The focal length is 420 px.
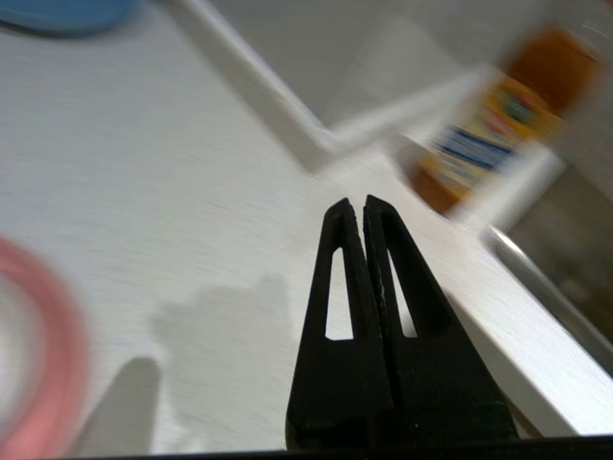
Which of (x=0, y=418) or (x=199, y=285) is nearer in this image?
(x=0, y=418)

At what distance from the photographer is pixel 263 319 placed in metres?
0.325

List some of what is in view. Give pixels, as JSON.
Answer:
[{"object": "pale speckled countertop", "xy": [142, 192]}, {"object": "wide pink plate", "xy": [56, 359]}, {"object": "yellow-and-blue label", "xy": [497, 115]}]

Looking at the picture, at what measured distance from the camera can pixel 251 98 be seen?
0.463m

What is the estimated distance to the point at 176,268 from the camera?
325mm

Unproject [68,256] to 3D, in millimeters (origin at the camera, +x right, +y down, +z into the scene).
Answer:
(-168, 19, 302)

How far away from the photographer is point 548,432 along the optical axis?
1.280 ft

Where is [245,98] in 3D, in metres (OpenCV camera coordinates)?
(-0.067, -0.144, 0.462)

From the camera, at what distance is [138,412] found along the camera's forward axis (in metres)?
0.261

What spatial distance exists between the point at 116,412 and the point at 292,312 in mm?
138

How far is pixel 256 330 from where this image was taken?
1.043ft

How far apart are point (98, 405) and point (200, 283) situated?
0.105 metres

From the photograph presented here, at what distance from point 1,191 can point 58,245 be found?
0.197 ft

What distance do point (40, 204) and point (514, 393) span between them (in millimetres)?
452

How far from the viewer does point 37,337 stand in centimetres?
25.8

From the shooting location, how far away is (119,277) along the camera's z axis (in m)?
0.306
